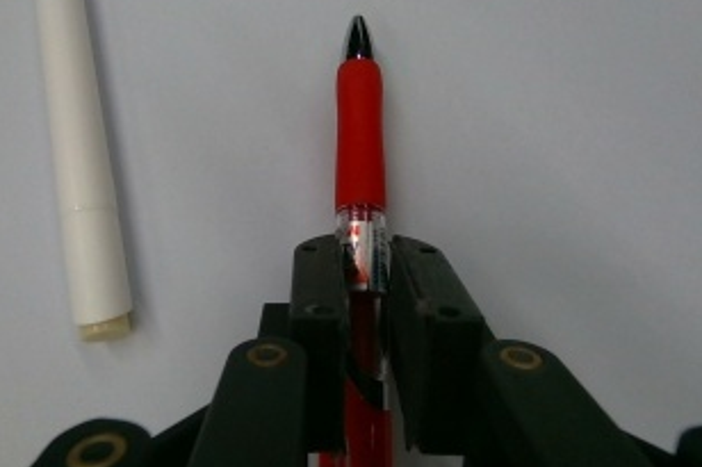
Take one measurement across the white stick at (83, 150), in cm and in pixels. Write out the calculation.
Actual size ≈ 1.3 cm
Endpoints: (53, 155), (105, 147)
Size in the image = √((105 - 53)² + (155 - 147)²) = 53 px
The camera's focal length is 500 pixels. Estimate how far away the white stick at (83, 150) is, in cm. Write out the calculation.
Depth = focal length · actual size / size in the image = 500 · 1.3 / 53 = 12.3 cm
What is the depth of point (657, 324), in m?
0.11
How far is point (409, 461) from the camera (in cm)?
9.2
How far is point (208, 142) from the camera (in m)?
0.13
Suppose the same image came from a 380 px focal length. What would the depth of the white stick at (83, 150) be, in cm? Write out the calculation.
Depth = focal length · actual size / size in the image = 380 · 1.3 / 53 = 9.3 cm
